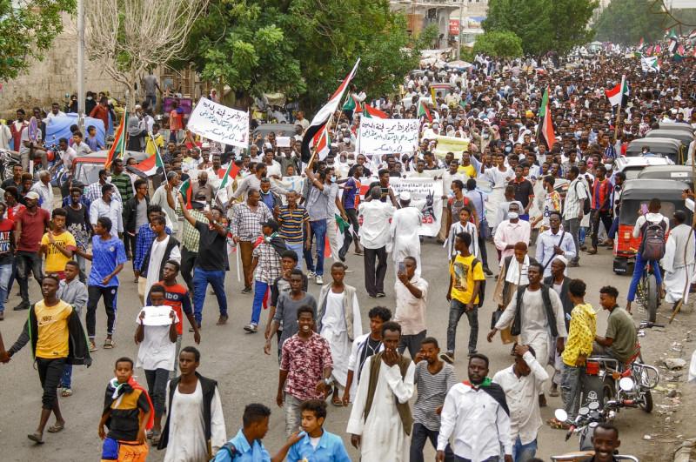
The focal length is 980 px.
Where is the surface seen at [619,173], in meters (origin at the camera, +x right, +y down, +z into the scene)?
(4.85, -1.03, 17.48)

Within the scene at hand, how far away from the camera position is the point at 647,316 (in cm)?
1323

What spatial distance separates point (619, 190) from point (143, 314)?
11264mm

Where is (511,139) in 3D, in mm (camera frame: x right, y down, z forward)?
(4402, -2465, 26344)

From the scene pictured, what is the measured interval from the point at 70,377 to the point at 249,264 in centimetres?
408

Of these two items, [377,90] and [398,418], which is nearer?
[398,418]

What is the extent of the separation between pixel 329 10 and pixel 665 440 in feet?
71.5

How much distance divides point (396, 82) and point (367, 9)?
7251 millimetres

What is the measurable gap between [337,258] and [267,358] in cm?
373

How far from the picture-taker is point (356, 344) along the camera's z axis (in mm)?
7832

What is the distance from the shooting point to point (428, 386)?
743 centimetres

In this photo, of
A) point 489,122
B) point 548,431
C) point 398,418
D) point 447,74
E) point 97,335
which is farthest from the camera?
point 447,74

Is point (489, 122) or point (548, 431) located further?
point (489, 122)

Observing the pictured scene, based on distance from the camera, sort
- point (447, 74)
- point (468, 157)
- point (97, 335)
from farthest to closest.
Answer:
point (447, 74), point (468, 157), point (97, 335)

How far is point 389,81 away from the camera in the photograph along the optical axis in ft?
119

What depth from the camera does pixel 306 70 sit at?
99.8 ft

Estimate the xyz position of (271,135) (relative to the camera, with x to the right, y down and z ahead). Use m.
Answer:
(-1.67, -2.10, 21.41)

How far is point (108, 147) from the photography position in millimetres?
24531

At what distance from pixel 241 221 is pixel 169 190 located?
1807mm

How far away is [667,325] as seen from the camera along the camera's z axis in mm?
13125

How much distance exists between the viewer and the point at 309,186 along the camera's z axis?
14383 millimetres

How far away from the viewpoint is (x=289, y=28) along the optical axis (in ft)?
94.9

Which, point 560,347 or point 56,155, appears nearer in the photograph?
point 560,347
